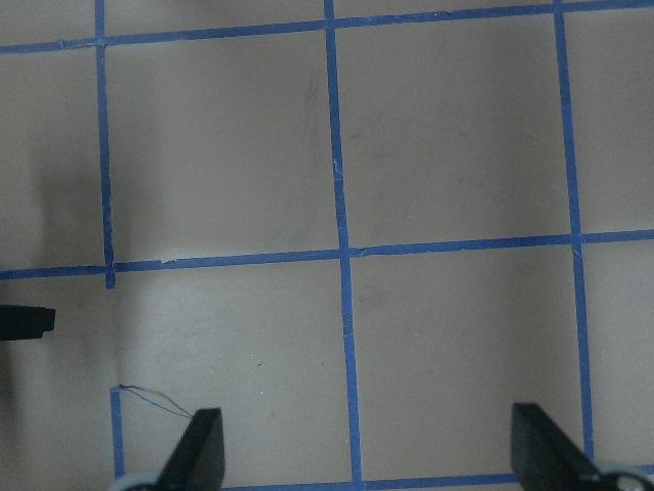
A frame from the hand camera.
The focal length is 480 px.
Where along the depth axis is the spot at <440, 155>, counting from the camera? 49.1 centimeters
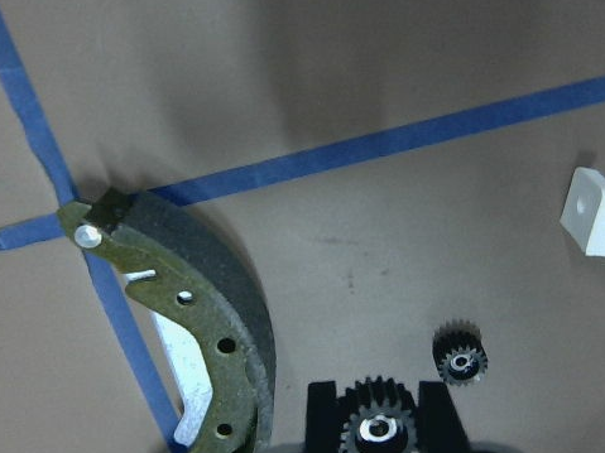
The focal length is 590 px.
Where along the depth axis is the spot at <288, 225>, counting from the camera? 23.1 centimeters
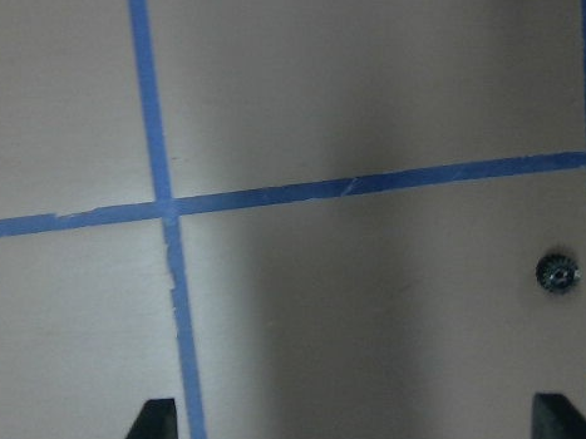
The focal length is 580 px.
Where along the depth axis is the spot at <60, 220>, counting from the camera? 33.5 centimeters
